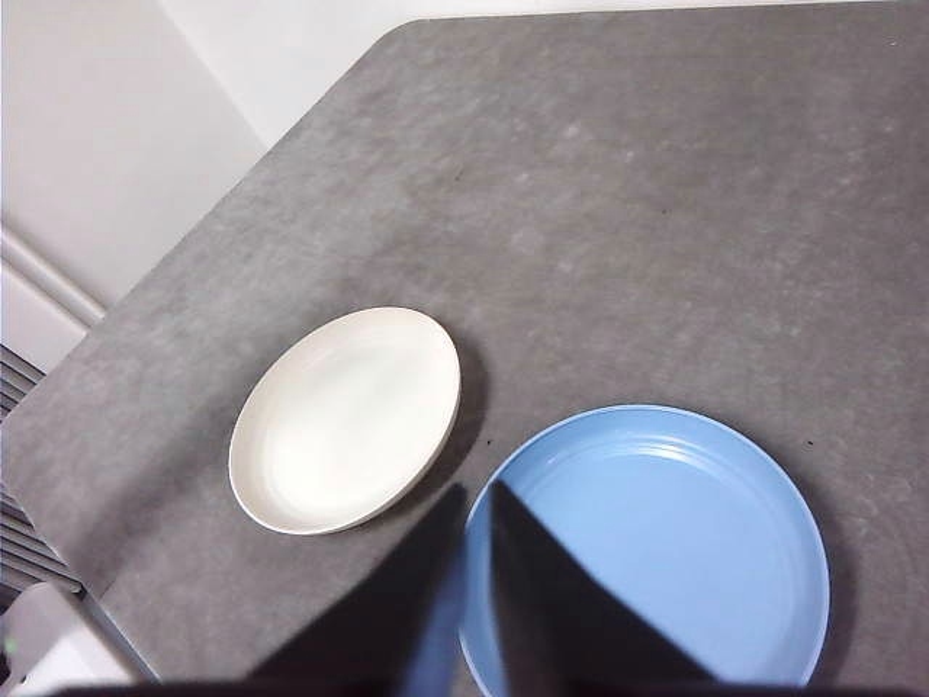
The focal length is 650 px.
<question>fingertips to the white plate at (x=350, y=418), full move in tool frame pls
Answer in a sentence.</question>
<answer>Move the gripper 10.1 cm to the left, 17.1 cm down and 36.2 cm forward.</answer>
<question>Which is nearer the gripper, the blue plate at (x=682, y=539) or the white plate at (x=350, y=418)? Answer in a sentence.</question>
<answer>Out of the white plate at (x=350, y=418) and the blue plate at (x=682, y=539), the TCP is closer to the blue plate.</answer>
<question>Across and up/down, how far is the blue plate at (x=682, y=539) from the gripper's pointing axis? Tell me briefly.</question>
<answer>Go 11.7 cm to the right and 16.5 cm down.</answer>
